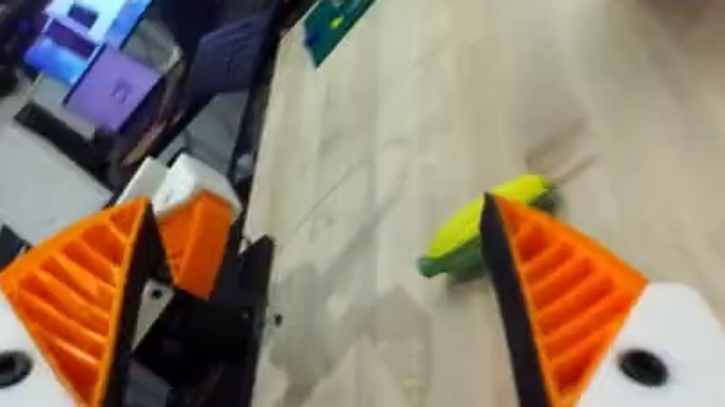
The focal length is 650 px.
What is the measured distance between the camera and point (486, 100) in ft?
1.669

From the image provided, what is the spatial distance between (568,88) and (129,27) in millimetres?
2003

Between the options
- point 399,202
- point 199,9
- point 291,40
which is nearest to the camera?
point 399,202

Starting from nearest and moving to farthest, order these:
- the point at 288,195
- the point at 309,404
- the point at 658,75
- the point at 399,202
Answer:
the point at 658,75 → the point at 309,404 → the point at 399,202 → the point at 288,195

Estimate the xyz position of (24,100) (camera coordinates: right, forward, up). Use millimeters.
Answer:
(-218, 407, 66)

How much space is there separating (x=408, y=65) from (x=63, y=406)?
0.558m

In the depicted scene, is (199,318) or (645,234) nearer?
(645,234)

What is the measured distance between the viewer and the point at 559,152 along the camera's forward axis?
16.52 inches

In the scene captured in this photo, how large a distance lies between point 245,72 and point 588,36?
2.490ft

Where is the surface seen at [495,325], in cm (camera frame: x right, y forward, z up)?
(7.6, 38.5, -7.1)

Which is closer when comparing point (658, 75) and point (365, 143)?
point (658, 75)

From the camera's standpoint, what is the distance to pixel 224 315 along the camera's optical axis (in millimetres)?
568

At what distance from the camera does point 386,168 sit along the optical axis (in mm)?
572

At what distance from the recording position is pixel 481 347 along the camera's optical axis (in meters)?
0.385

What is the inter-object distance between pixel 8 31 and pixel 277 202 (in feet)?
1.184

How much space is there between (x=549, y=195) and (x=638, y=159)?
5.4 cm

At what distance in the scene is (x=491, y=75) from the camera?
52.2 cm

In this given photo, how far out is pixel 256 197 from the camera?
77.7 cm

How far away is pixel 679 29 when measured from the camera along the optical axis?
0.398m

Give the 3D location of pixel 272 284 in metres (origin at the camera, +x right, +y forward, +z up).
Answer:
(-0.087, 0.623, -0.078)

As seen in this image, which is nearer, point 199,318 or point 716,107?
point 716,107

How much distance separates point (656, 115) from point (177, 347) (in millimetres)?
413

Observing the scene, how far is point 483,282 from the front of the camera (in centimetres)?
41.0
